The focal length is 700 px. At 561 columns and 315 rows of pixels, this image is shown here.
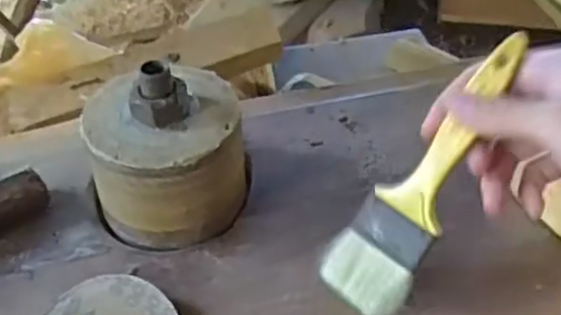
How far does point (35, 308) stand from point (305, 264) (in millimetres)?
168

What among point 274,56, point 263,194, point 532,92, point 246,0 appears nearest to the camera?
point 532,92

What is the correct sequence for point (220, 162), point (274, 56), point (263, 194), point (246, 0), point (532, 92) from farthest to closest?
point (246, 0) > point (274, 56) > point (263, 194) > point (220, 162) > point (532, 92)

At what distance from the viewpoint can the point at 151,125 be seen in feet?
1.406

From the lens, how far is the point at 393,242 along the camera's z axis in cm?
41.1

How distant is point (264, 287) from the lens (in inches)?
17.11

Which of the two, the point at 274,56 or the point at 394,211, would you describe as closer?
the point at 394,211

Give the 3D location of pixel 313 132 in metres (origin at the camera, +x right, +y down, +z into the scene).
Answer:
(0.025, -0.019, 0.534)

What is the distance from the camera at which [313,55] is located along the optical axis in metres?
0.786

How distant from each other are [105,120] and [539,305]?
291 mm

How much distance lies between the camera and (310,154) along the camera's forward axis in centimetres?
51.4

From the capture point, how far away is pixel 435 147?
1.305 ft

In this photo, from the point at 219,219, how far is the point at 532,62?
0.705 ft

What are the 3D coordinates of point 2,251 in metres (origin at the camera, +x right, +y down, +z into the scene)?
(-0.184, 0.063, 0.459)

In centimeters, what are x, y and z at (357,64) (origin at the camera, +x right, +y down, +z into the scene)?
(8.5, -10.4, 77.8)

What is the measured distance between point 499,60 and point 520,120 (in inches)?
1.63

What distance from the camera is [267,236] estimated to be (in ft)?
1.514

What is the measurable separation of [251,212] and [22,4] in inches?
84.11

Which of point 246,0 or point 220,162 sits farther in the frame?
point 246,0

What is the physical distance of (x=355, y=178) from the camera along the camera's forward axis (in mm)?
499

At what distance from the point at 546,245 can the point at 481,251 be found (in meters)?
0.044

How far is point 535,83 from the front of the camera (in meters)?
0.374

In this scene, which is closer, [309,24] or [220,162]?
[220,162]
